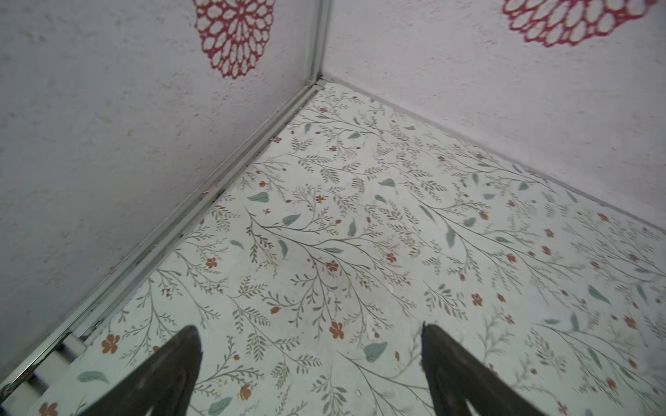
What's the distance to the spot at pixel (415, 139) from the camera position? 19.3 in
Figure out whether the spot at pixel (73, 54) or the spot at pixel (563, 229) is nearer the camera. The spot at pixel (73, 54)
Tell me which of the spot at pixel (549, 180) and the spot at pixel (307, 214) sits nearer to the lens. The spot at pixel (307, 214)
Tell me the distance between the spot at pixel (73, 54) and the spot at pixel (423, 161). 19.6 in
Depth to the spot at pixel (423, 161), please. 18.1 in
